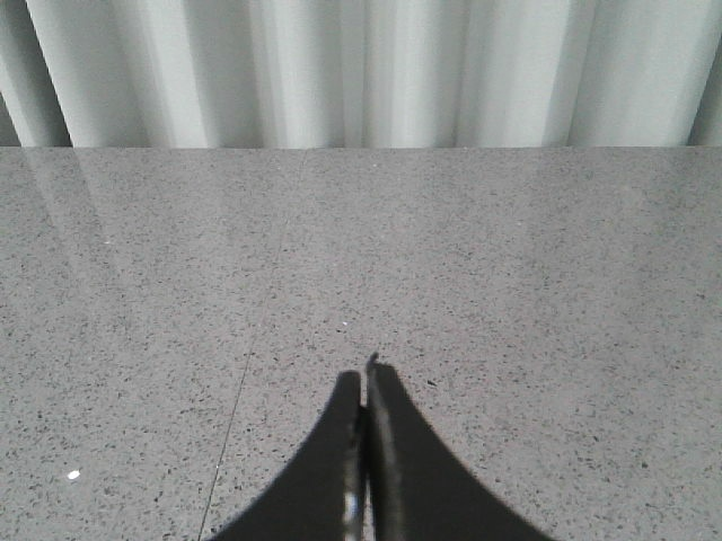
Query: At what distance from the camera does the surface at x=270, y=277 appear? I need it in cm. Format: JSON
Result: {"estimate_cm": 45.5}
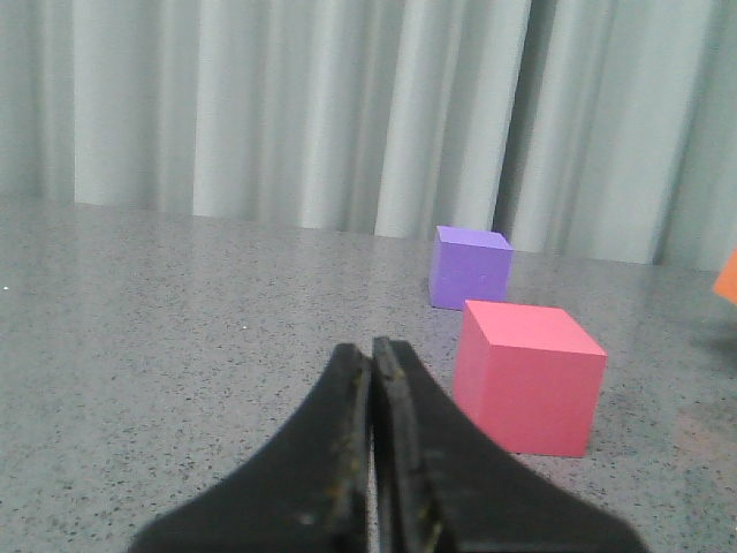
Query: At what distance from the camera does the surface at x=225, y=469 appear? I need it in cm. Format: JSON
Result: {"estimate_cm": 26.0}
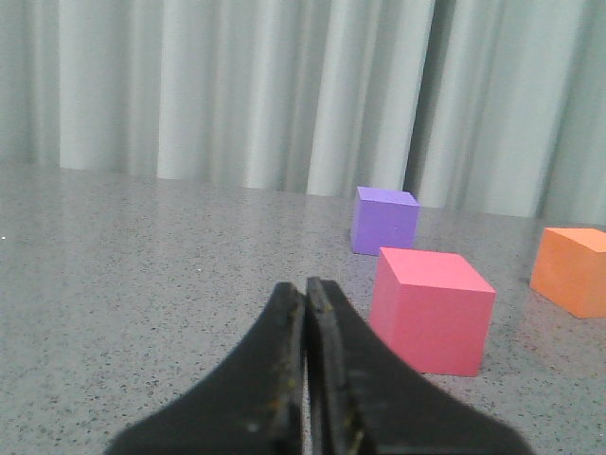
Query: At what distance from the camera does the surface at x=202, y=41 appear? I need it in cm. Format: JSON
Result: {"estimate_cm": 68.6}
